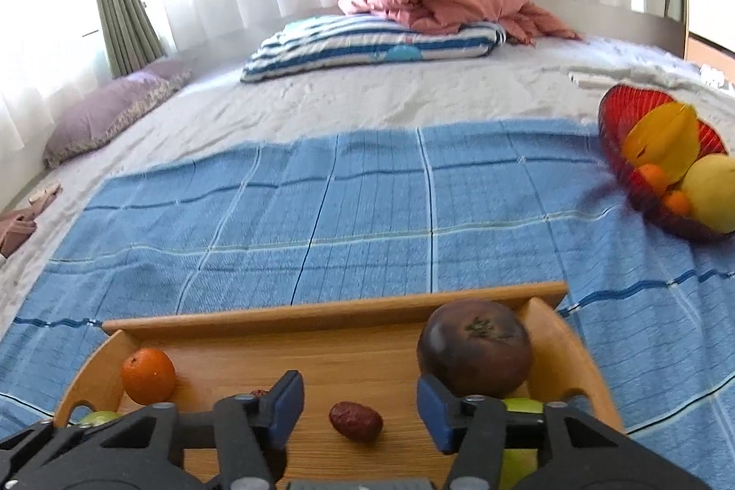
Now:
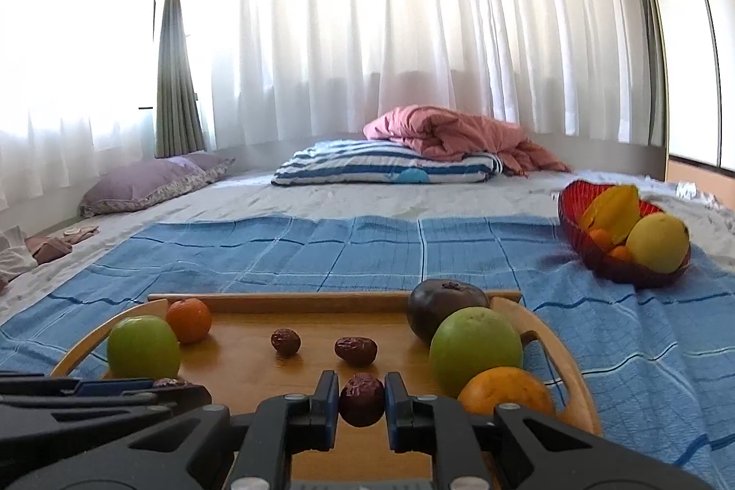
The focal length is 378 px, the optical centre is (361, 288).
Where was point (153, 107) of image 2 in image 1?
[97, 29]
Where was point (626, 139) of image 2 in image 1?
[640, 8]
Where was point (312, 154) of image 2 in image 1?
[281, 40]
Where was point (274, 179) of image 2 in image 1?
[243, 76]
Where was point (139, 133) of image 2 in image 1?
[89, 61]
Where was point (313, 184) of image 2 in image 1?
[287, 75]
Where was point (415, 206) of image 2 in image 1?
[410, 100]
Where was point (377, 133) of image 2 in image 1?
[355, 8]
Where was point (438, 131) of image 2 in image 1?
[427, 1]
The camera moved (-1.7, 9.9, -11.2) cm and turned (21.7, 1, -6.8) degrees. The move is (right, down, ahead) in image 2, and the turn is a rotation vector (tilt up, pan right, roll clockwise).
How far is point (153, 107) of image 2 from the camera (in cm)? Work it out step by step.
Match in image 1: (97, 29)
Lens distortion: too large to triangulate
Depth ≈ 140.7 cm
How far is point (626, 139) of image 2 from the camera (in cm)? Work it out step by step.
Match in image 1: (640, 8)
Lens distortion: too large to triangulate
Depth ≈ 132.2 cm
